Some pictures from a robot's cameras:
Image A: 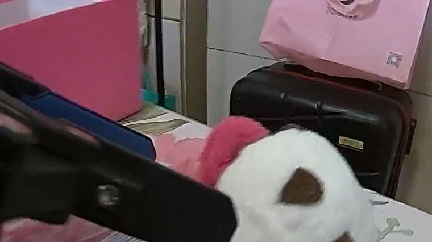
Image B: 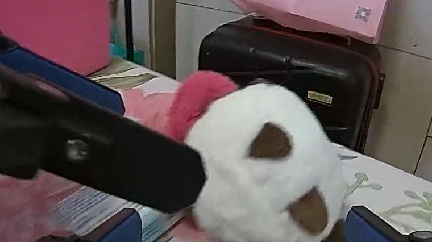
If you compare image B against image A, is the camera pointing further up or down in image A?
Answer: up
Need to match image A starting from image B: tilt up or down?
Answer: up
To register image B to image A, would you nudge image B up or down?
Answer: down
